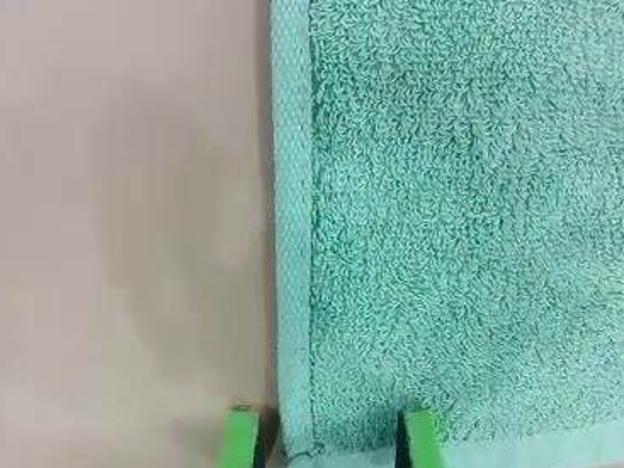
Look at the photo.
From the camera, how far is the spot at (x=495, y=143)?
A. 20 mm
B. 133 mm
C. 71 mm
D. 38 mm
B
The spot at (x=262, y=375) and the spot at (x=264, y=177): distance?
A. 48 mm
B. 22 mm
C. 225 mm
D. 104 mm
A
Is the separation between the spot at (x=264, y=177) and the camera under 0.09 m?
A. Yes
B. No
B
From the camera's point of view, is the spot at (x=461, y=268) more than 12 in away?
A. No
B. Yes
A
